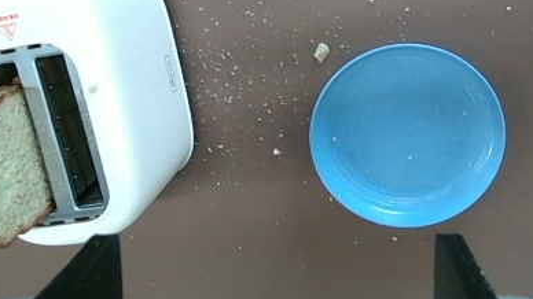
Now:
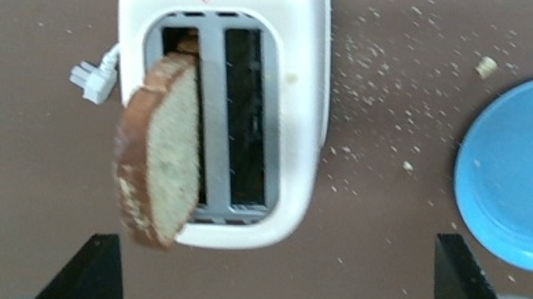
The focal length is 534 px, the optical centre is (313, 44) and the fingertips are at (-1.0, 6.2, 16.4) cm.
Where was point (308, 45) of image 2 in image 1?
[103, 60]
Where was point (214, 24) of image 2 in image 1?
[26, 56]
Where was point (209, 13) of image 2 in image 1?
[19, 48]
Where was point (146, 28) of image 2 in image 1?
out of view
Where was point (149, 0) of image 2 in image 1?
out of view
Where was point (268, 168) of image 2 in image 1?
[97, 168]
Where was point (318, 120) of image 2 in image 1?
[134, 121]
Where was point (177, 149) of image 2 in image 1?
[4, 163]
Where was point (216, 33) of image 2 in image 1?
[29, 63]
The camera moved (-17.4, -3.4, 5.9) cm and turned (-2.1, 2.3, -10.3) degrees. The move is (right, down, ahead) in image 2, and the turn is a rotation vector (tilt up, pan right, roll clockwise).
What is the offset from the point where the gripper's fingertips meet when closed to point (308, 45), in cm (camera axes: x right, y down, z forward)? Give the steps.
Same point in image 1: (103, 60)
Lens distortion: small
With the camera's turn undone = (103, 60) rotated by (2.1, -2.3, 10.3) degrees = (80, 0)
Parallax in x = 80 - 308 = -228 px
Pixels from centre = 80 - 313 = -233 px
Depth = (focal length · move right - pixels from centre · move ahead) / parallax = (534 · (-17.4) - (-233) · 5.9) / (-228) = (-9291.6 - (-1374.7)) / (-228) = -7916.9 / (-228) = 34.7 cm
Right of the camera = (x - centre x) · depth / focal length = (308 - 313) · 34.7 / 534 = -0.3 cm
Down from the camera = (y - centre y) · depth / focal length = (45 - 44) · 34.7 / 534 = 0.1 cm
Offset = (right, down, depth) - fingertips = (-0.3, 0.1, 34.7) - (-1.0, 6.2, 16.4) = (0.7, -6.1, 18.3) cm
Between the fingers? no
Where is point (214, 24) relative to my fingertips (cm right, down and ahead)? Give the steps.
Same point in image 1: (26, 56)
Lens distortion: small
With the camera's turn undone = (26, 56) rotated by (2.1, -2.3, 10.3) degrees = (2, -18)
Parallax in x = 2 - 214 = -212 px
Pixels from centre = 2 - 313 = -311 px
Depth = (focal length · move right - pixels from centre · move ahead) / parallax = (534 · (-17.4) - (-311) · 5.9) / (-212) = (-9291.6 - (-1834.9)) / (-212) = -7456.7 / (-212) = 35.2 cm
Right of the camera = (x - centre x) · depth / focal length = (214 - 313) · 35.2 / 534 = -6.5 cm
Down from the camera = (y - centre y) · depth / focal length = (24 - 44) · 35.2 / 534 = -1.3 cm
Offset = (right, down, depth) - fingertips = (-6.5, -1.3, 35.2) - (-1.0, 6.2, 16.4) = (-5.5, -7.5, 18.8) cm
Between the fingers? no
